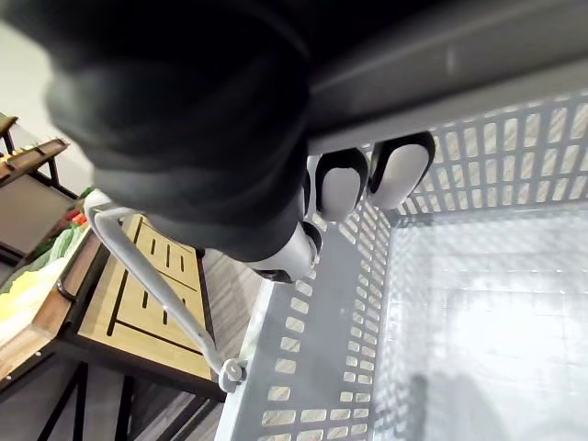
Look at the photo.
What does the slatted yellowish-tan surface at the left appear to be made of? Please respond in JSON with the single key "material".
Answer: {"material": "wood"}
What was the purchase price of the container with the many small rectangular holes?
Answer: The photo cannot show that.
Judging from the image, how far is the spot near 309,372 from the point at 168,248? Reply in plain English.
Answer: The direct distance between the spot near 309,372 and the point at 168,248 works out to 1283 mm.
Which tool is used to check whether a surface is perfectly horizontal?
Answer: A spirit level.
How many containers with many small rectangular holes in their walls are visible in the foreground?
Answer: One.
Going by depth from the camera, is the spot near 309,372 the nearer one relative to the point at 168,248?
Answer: Yep.
